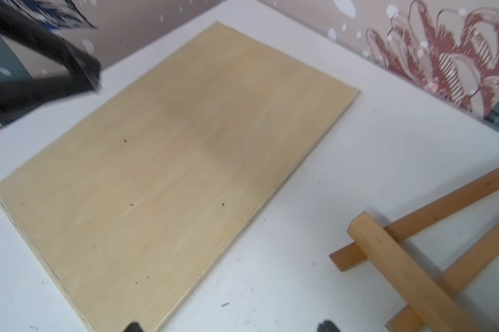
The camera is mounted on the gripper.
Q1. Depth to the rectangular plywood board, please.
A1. The camera sees the rectangular plywood board at a depth of 37.8 cm.

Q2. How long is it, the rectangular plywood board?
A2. A ruler laid along the rectangular plywood board would read about 44.9 cm.

